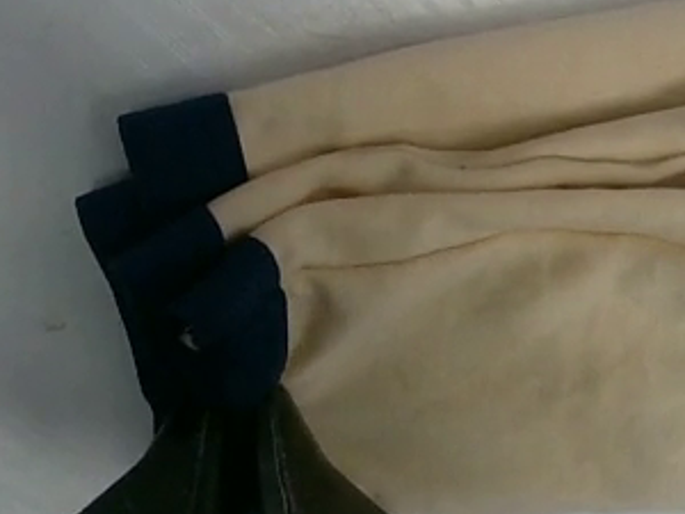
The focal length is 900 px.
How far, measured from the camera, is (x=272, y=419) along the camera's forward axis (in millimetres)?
122

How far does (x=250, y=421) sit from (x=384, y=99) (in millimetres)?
49

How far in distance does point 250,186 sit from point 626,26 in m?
0.058

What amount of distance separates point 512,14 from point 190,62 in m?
0.047

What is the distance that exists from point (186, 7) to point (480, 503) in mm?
101

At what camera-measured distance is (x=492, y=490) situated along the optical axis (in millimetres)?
163

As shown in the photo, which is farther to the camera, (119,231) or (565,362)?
(565,362)

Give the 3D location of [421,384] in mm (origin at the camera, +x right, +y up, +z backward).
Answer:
(12, -21, -149)

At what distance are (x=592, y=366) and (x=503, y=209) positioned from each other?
0.036m

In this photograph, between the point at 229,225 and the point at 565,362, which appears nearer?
the point at 229,225

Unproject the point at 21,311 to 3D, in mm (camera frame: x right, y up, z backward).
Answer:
(-49, -8, -134)

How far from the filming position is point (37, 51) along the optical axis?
0.377ft

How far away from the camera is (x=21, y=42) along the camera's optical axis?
0.114 m

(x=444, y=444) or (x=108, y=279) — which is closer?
(x=108, y=279)

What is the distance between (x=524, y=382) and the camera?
151mm

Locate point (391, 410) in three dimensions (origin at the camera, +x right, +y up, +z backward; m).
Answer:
(0.008, -0.025, -0.151)

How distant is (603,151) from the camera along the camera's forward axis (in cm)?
13.2

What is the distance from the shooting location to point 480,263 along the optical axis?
0.449 ft

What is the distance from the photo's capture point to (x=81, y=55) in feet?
0.383

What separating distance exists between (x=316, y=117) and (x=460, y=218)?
0.083ft

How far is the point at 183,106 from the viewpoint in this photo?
0.119 m
